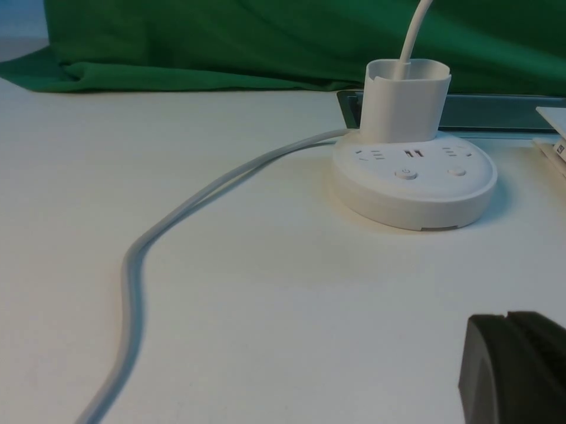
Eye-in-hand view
**Question:** Judge whether the point at (337, 334) lies more than 7in away from the camera.
a: Yes
b: No
**Answer:** a

**Question:** Judge whether the point at (205, 156) lies more than 50in away from the camera.
a: Yes
b: No
**Answer:** b

**Question:** Judge whether the point at (244, 300) lies more than 6in away from the camera.
a: Yes
b: No
**Answer:** a

**Question:** Judge whether the point at (240, 164) lies more than 7.4in away from the camera.
a: Yes
b: No
**Answer:** a

